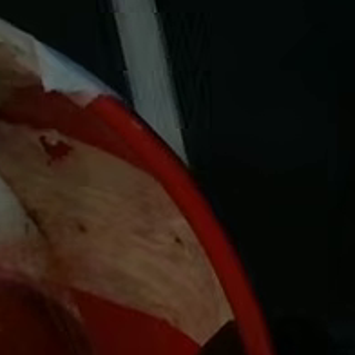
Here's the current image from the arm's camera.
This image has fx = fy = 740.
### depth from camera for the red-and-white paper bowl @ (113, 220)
13.2cm

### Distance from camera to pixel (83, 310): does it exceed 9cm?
yes

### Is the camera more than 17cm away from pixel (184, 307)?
no

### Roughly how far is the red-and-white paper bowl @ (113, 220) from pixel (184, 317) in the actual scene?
2.2cm

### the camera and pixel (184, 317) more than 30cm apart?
no

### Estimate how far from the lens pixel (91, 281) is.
14.4cm

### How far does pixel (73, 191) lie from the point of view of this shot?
13.3cm

